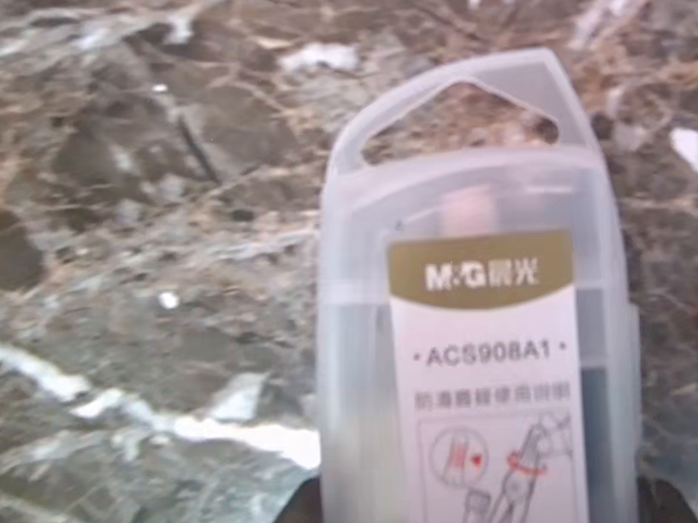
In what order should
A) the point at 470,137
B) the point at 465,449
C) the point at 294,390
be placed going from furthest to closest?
the point at 294,390, the point at 470,137, the point at 465,449

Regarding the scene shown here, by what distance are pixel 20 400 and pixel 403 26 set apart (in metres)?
0.114

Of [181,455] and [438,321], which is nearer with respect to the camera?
[438,321]

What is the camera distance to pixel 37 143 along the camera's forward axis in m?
0.142

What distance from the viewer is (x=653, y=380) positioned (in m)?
0.104

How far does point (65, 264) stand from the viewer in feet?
0.470

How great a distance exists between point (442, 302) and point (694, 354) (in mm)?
59

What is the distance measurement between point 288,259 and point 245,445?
0.038 metres

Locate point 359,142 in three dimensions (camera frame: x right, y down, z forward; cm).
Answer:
(0.3, -2.3, 11.6)

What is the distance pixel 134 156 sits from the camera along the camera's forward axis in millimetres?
134

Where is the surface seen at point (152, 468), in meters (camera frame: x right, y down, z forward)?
(-0.039, 0.040, 0.143)

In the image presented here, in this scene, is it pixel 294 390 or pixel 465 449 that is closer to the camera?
pixel 465 449

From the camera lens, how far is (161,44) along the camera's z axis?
12.9 cm

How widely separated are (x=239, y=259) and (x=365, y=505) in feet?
0.204

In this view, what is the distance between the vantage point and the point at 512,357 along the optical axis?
0.074 m

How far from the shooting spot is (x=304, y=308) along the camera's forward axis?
12.6 centimetres

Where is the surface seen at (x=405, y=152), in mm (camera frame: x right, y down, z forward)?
(12, -20, 112)

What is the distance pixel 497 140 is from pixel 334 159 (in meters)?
0.033

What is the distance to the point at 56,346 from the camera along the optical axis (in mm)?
147

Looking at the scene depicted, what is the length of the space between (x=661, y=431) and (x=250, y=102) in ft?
0.335

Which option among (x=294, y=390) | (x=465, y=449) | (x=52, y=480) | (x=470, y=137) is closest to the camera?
(x=465, y=449)

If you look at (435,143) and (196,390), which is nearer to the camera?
(435,143)

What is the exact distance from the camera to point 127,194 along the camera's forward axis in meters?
0.136
